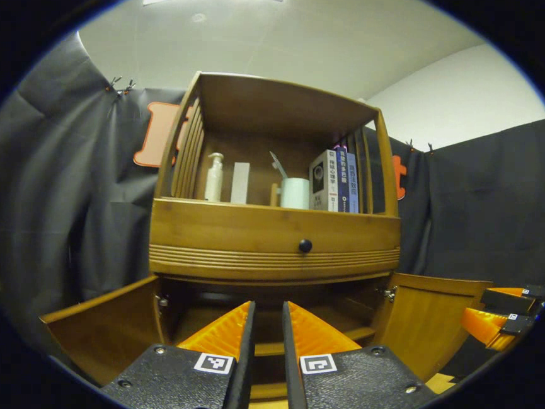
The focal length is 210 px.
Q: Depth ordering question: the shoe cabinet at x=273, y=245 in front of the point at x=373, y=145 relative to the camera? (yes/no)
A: Yes.
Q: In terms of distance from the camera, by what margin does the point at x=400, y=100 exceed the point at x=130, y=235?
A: Approximately 771 millimetres.
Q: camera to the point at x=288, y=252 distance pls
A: Approximately 340 millimetres.
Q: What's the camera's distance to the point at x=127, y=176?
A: Approximately 619 millimetres.
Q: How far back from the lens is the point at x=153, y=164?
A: Approximately 670 millimetres.
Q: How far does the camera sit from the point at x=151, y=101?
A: Approximately 692 millimetres.
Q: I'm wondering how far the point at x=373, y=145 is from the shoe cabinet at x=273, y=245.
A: Approximately 775 millimetres.
